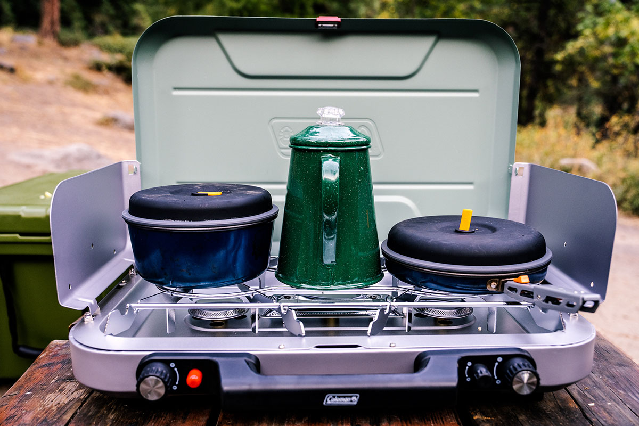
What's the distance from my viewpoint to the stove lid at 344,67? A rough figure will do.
103 cm
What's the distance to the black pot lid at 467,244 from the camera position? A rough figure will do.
78 cm
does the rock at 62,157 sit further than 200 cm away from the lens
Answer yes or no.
yes
